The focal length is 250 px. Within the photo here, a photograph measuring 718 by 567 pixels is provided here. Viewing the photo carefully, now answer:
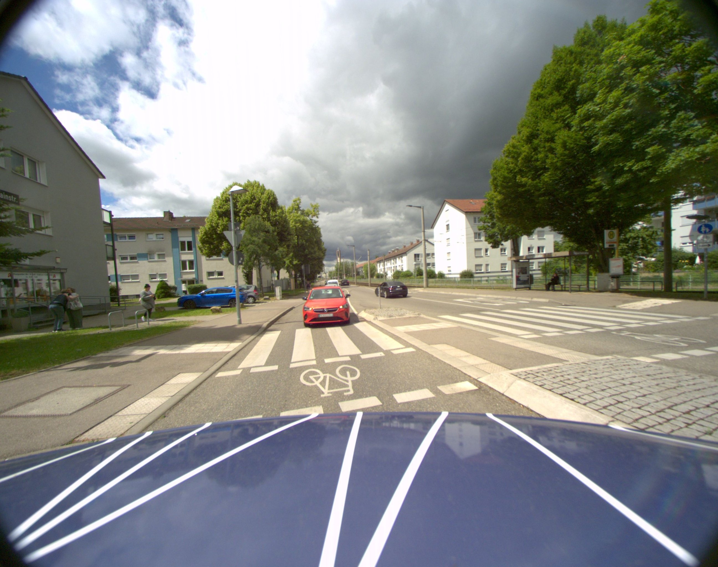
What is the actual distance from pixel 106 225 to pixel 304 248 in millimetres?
29894

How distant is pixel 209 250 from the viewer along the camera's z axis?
28.5 meters

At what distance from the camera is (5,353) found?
278 inches

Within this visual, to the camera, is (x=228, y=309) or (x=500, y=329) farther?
(x=228, y=309)

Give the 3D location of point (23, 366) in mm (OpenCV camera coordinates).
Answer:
(-7223, 1719, 5401)

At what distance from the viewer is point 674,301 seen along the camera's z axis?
407 inches

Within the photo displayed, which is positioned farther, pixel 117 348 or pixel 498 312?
pixel 498 312

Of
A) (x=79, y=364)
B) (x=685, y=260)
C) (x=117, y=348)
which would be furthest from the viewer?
(x=685, y=260)

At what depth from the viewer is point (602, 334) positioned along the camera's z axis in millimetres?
6670

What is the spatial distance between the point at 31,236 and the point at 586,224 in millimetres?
23530

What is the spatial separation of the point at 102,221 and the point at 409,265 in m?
62.4

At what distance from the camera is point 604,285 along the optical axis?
46.9ft

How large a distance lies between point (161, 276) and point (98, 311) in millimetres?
18383

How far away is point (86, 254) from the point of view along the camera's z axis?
54.4ft

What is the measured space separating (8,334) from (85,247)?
28.0ft

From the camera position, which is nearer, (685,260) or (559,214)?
(559,214)

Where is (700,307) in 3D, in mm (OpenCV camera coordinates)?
(12299, 756, 9107)

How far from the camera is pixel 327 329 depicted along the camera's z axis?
9.07 meters

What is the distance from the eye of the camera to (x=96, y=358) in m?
5.87

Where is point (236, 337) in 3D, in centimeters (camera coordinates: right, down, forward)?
(-400, 165, 816)

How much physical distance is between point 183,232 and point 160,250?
382 cm

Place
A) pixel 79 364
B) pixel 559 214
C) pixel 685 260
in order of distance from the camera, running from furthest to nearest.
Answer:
pixel 685 260 > pixel 559 214 > pixel 79 364

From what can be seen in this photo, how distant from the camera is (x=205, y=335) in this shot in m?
8.39
